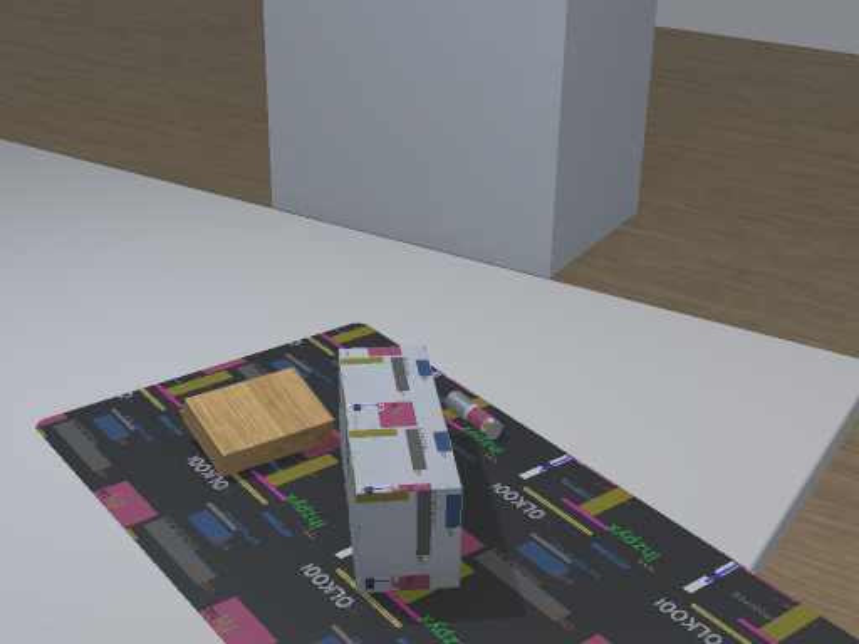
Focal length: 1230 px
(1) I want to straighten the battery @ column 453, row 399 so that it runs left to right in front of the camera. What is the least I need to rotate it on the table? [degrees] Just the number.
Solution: 58
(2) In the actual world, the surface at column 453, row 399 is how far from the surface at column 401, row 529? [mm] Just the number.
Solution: 262
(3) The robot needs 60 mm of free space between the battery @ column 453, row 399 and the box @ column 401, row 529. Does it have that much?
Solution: No
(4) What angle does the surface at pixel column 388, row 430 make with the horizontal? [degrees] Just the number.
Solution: 0
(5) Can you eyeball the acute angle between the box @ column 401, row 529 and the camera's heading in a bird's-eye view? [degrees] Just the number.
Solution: 7
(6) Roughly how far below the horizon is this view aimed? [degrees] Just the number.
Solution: 26
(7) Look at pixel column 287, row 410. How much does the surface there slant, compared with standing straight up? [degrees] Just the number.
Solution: 75
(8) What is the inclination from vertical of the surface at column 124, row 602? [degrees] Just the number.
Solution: 90
